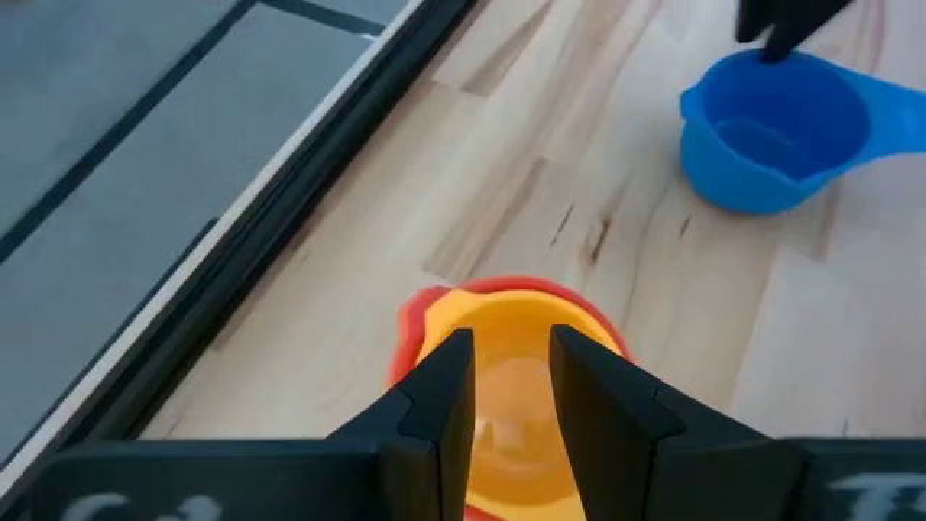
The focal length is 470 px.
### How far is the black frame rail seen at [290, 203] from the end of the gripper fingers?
Around 7.0 inches, I'd say.

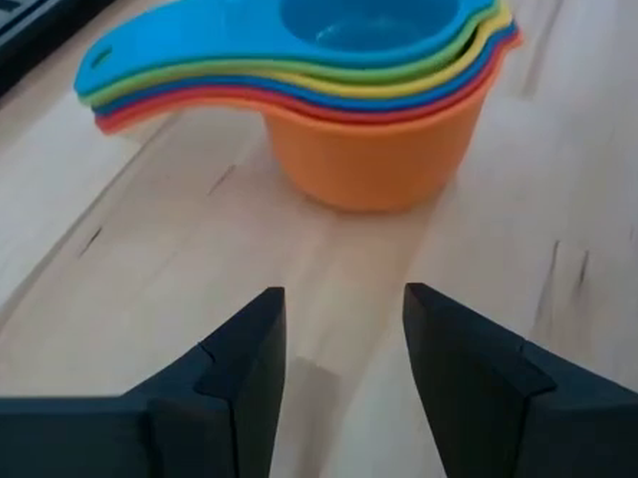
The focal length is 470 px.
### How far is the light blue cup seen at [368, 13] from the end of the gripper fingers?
Around 4.3 inches, I'd say.

